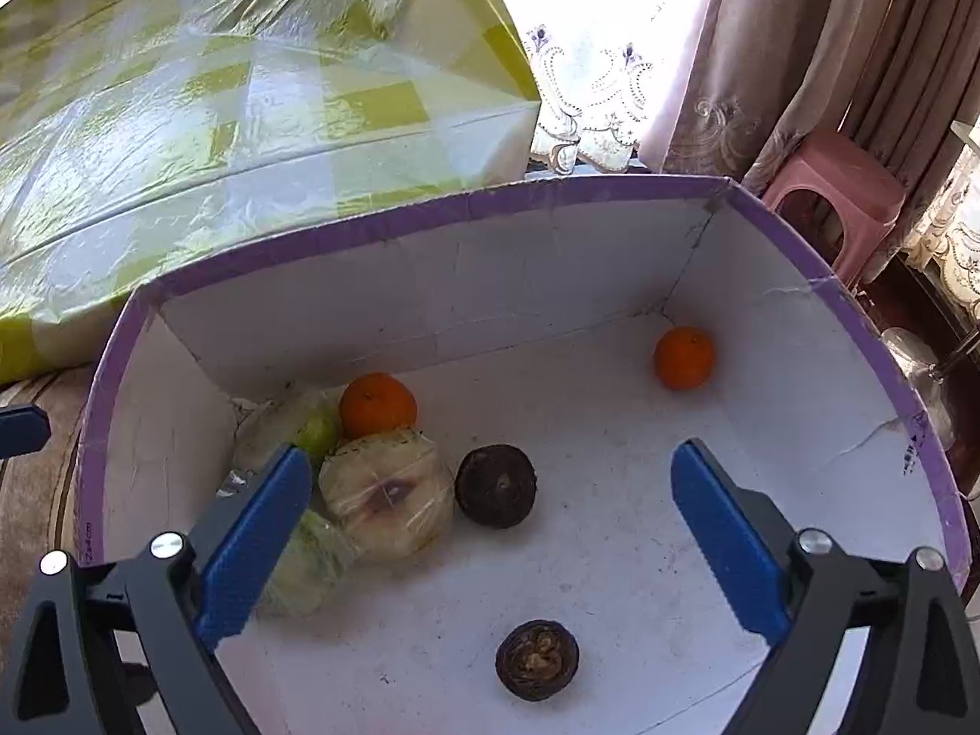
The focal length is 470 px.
After a horizontal flip of the picture, which one should I tell a viewer is the leftmost, the dark wrinkled fruit @ (x=496, y=479) or the small orange fruit @ (x=684, y=356)? -> the small orange fruit
If you tore the picture into two strips with a vertical tear separating the dark wrinkled fruit @ (x=496, y=479) from the small orange fruit @ (x=684, y=356), which strip would the dark wrinkled fruit @ (x=496, y=479) be on, the left or right strip? -> left
In a NumPy image array indexed as img[row, col] with row 0 at the top, is the row index of the small orange fruit @ (x=684, y=356) larger than that of the dark wrinkled fruit @ (x=496, y=479)? -> no
